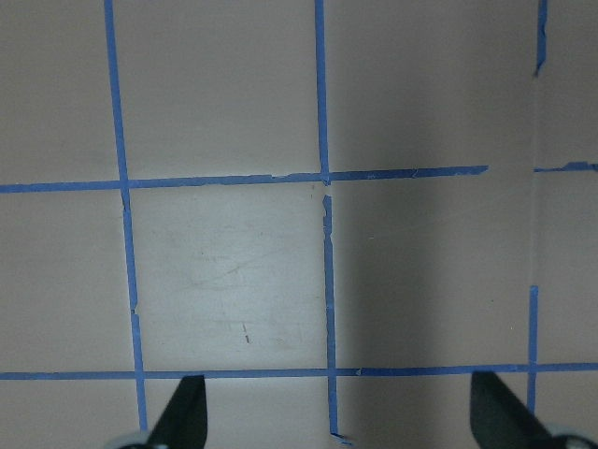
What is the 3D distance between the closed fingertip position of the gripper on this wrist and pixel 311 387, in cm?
39.7

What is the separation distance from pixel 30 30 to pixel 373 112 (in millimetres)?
403

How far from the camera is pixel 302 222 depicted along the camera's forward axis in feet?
1.663

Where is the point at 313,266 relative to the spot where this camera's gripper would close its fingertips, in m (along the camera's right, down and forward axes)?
(0.001, -0.008, 0.352)

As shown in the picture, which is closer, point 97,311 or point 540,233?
point 540,233

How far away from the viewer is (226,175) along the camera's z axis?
0.504m

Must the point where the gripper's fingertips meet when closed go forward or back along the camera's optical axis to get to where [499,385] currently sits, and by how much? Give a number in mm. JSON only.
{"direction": "back", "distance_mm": 29}

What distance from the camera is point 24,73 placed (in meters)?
0.498

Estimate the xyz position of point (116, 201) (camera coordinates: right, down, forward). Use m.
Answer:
(-0.221, -0.026, 0.513)

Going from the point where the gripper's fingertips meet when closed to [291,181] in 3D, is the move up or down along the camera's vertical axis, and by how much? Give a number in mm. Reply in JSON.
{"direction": "up", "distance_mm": 108}

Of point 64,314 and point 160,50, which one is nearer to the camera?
point 160,50

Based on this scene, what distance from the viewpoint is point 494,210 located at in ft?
1.629

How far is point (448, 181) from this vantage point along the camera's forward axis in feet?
1.623

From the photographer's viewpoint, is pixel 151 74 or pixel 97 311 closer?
pixel 151 74

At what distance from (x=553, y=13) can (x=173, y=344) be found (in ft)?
1.896

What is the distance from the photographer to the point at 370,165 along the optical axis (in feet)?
1.627

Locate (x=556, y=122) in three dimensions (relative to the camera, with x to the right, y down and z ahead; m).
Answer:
(0.284, -0.114, 0.482)

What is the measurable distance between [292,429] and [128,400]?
210 mm

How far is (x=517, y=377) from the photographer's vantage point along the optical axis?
1.706 ft

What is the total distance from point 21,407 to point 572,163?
73.3cm

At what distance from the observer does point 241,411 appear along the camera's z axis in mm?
538

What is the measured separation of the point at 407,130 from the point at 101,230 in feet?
1.243

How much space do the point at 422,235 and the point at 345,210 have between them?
9.5cm

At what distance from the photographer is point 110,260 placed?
521 millimetres

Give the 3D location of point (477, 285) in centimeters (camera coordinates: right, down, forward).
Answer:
(20.6, 7.3, 50.8)
